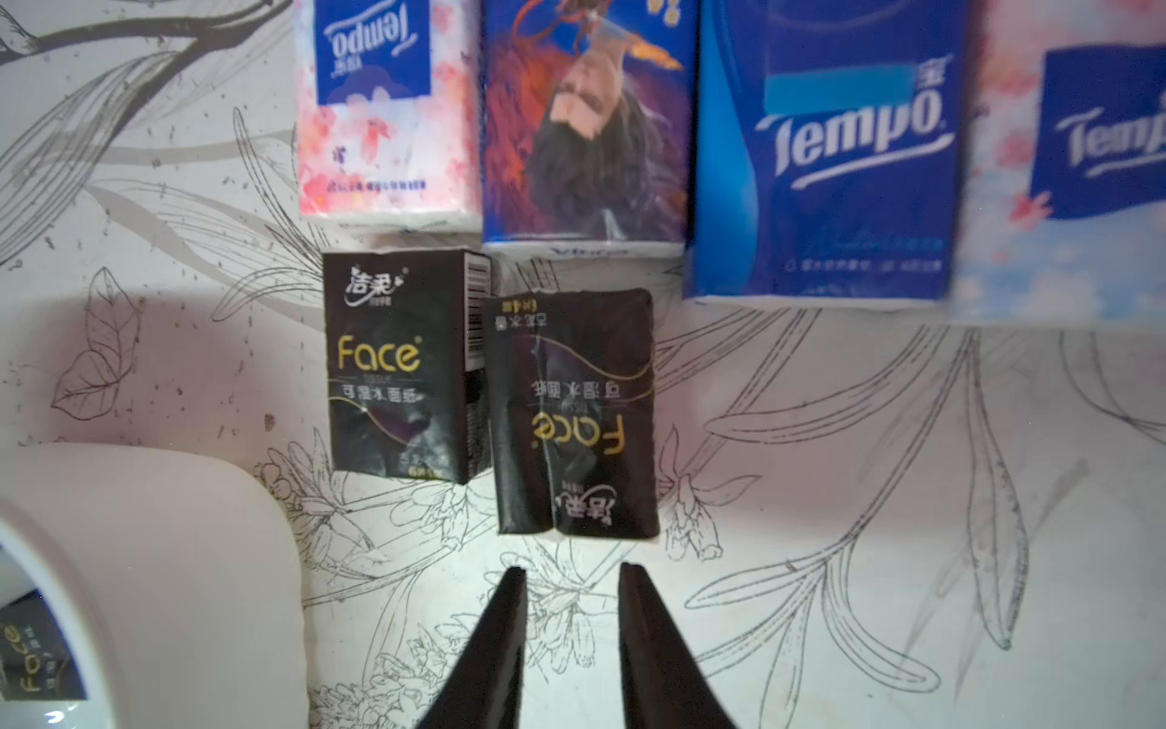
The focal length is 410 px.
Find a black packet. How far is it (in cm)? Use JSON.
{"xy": [568, 345], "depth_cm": 10.4}
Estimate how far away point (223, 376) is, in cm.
15.7
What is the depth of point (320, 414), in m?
0.15
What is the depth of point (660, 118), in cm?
9.0
